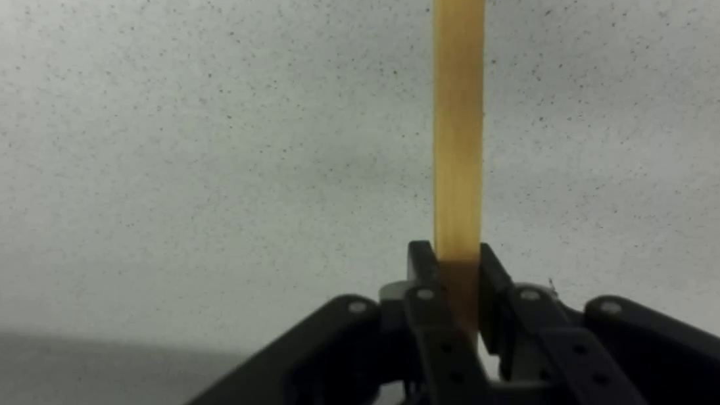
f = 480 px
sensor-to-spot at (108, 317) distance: 43 cm
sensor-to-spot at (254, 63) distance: 28 cm
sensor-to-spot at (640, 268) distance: 39 cm
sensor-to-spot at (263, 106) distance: 29 cm
